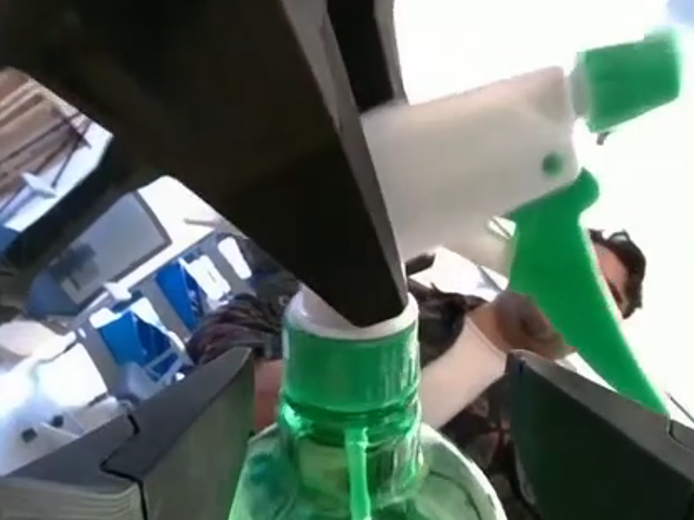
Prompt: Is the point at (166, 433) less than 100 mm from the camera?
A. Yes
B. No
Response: A.

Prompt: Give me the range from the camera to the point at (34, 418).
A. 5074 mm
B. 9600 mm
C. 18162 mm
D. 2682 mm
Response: D.

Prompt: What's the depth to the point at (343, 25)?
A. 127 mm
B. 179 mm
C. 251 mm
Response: A.

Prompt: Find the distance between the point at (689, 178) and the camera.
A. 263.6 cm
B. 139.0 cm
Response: A.

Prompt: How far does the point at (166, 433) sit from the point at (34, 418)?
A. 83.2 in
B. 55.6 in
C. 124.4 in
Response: C.

